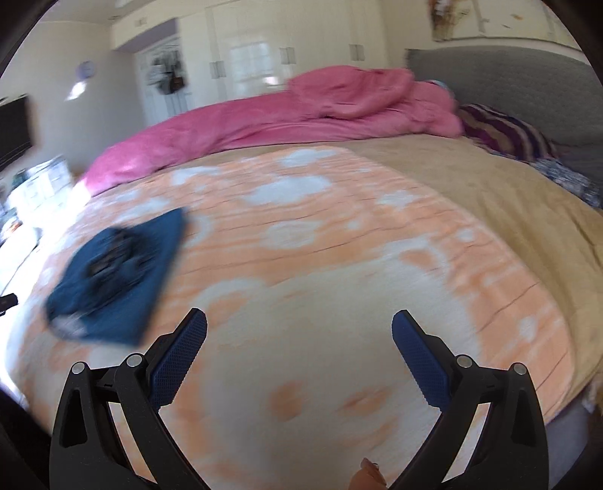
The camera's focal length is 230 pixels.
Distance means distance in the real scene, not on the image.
Pixel (x=280, y=69) and pixel (x=191, y=246) sit about 264.3 cm from each other.
From pixel (x=146, y=103) to pixel (x=450, y=274) it is 391.1 cm.
In this image, the depth of the orange-and-white patterned bedspread @ (x=320, y=241) is roughly 26.2 cm.
Seen from the camera, pixel (x=280, y=69) lies at a depth of 202.1 cm.
The vector from pixel (x=378, y=97) to the orange-and-white patterned bedspread @ (x=320, y=241) has a length of 67.4 cm.
From the lens, pixel (x=146, y=103) is about 235.4 cm away.
The camera sees pixel (x=149, y=358) at a depth of 6.4 cm.
The direct distance between pixel (x=261, y=67) and pixel (x=149, y=358) works out to 283.6 cm.
